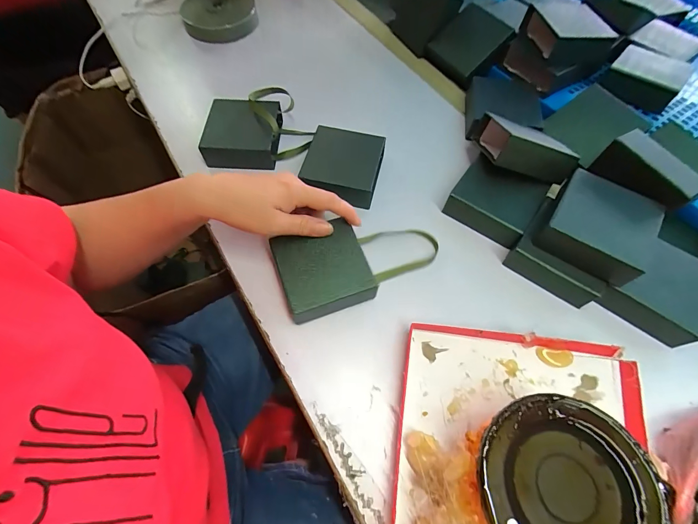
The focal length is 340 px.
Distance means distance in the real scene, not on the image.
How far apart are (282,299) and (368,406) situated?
13.7 centimetres

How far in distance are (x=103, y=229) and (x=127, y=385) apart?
19.4 centimetres

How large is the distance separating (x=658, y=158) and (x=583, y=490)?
332 millimetres

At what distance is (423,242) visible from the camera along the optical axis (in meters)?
0.394

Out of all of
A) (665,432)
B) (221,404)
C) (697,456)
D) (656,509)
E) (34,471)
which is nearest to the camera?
(34,471)

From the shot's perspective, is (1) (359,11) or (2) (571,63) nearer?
(2) (571,63)

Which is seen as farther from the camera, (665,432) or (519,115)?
(519,115)

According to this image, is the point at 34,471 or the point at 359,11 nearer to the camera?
the point at 34,471

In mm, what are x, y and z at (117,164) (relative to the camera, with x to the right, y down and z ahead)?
(-617, -261, 904)

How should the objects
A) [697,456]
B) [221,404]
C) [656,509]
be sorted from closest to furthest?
[656,509] → [697,456] → [221,404]

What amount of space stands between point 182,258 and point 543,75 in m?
1.076

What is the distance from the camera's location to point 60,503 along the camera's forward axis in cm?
17.8

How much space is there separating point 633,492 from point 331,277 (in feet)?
0.902

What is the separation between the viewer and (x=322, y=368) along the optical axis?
0.337 meters

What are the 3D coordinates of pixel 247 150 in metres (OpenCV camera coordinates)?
(-0.125, -0.136, 0.416)

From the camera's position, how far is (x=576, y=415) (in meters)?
0.243

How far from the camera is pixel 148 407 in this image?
0.812 ft

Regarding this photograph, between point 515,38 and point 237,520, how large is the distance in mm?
747

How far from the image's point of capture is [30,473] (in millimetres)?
168

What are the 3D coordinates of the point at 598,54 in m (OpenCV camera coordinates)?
(0.357, -0.296, 0.485)

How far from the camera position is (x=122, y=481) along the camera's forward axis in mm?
209

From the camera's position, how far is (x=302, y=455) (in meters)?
0.762

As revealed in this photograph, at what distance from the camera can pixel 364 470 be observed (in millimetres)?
296
